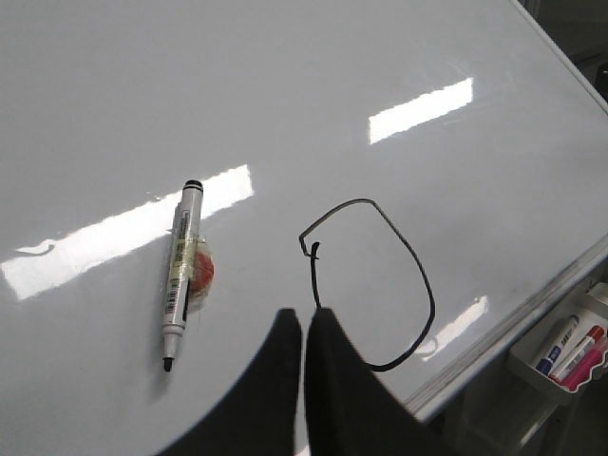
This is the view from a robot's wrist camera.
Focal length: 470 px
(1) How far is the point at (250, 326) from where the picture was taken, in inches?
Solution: About 13.3 in.
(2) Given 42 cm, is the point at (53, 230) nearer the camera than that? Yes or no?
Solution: Yes.
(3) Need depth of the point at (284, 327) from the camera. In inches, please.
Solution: About 4.0 in.
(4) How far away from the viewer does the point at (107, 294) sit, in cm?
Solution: About 31.0 cm.
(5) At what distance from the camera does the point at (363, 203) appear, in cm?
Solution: About 43.7 cm.
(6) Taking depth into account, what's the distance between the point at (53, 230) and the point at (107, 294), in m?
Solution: About 0.057 m.
